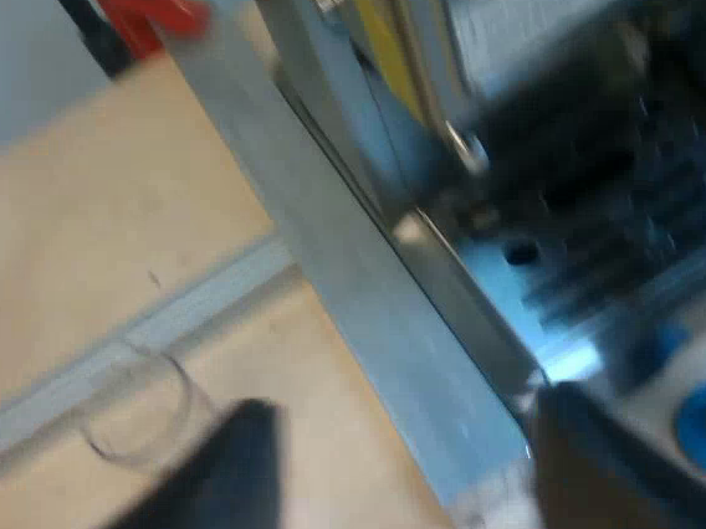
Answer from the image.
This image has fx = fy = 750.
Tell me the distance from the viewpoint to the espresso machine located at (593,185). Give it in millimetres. 398 millimetres.
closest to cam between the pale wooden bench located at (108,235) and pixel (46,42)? The pale wooden bench located at (108,235).
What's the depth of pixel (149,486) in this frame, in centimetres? 44.8 centimetres.
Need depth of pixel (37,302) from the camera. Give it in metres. 0.546 metres.
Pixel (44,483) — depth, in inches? 18.6 inches.
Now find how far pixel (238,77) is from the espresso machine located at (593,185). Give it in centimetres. 26.5 centimetres.
